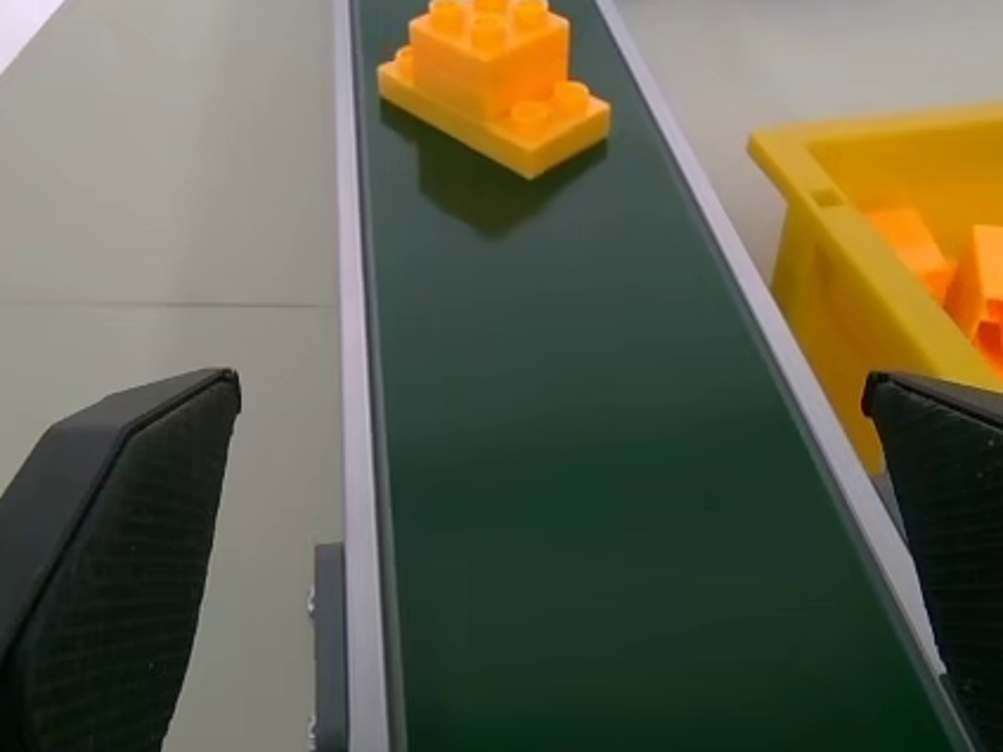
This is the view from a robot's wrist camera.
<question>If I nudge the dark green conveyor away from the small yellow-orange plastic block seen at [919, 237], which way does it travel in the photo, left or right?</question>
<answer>Left</answer>
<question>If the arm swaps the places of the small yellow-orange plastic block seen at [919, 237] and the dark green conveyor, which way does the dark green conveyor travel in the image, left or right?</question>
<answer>Right</answer>
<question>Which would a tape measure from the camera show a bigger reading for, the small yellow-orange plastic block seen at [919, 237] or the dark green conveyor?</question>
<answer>The small yellow-orange plastic block</answer>
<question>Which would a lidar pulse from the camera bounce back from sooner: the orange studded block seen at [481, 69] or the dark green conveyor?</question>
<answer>The dark green conveyor</answer>
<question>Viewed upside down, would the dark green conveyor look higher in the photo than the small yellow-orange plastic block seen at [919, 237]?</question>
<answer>Yes</answer>
